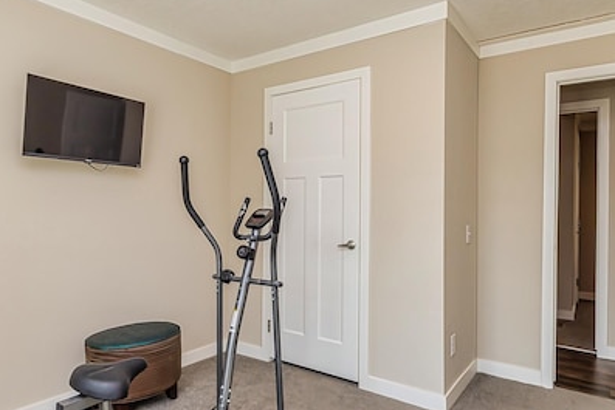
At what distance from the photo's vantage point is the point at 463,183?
3.10m

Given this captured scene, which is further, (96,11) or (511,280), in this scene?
(511,280)

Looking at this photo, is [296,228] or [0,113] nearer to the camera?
[0,113]

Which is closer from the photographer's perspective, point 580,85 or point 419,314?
point 419,314

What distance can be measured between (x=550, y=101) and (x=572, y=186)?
2450 millimetres

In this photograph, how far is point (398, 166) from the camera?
114 inches

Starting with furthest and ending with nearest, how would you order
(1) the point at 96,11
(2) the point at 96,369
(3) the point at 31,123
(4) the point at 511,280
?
(4) the point at 511,280
(1) the point at 96,11
(3) the point at 31,123
(2) the point at 96,369

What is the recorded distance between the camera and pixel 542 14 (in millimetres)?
2920

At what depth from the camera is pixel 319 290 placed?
326 cm

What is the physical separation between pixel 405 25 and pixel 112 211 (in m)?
2.20

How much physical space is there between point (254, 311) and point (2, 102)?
2.29 m

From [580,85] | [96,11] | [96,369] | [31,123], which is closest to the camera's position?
[96,369]

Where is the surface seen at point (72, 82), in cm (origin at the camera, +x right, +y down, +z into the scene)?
(-140, -72, 256)

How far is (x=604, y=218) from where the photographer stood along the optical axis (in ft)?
12.4

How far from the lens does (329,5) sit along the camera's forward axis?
2.72 meters

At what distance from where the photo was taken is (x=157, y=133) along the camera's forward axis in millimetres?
3089

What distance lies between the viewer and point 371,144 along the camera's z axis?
302cm

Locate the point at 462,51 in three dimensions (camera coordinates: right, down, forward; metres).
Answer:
(1.01, -1.01, 3.04)

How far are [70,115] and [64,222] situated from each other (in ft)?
2.04

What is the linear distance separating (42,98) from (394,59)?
2084mm

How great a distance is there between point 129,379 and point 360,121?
7.28ft

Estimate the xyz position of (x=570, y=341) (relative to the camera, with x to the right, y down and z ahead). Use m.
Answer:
(2.43, 1.27, 4.24)

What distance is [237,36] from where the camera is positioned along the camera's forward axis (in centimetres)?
319
